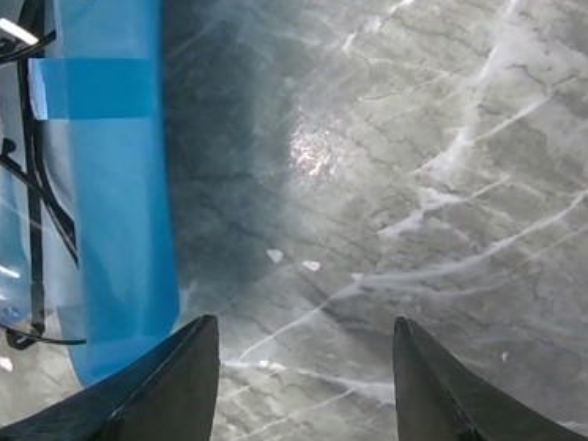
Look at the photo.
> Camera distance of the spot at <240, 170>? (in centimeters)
16.8 cm
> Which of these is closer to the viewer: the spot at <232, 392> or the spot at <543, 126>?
the spot at <543, 126>
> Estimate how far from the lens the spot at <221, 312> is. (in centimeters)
18.5 cm
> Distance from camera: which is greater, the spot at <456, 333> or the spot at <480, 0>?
the spot at <456, 333>
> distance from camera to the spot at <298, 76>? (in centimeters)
15.5 cm
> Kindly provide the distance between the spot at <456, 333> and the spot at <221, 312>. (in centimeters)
6.9 cm
